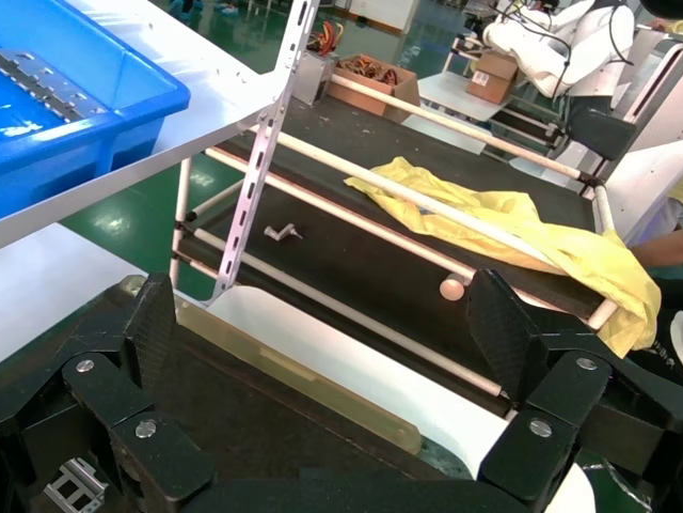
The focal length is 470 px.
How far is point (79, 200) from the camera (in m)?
0.338
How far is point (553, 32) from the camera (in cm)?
143.8
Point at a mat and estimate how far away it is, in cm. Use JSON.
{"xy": [267, 429], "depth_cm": 52.6}
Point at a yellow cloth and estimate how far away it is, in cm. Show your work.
Location: (523, 224)
Endpoints: (392, 159), (656, 318)
Size in pixels = √((656 - 392)² + (318 - 159)²) = 308 px
Physical size ≈ 69.4 cm
Distance from the camera = focal length · physical size / size in pixels = 470 · 69.4 / 308 = 105.9 cm
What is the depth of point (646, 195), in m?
1.648
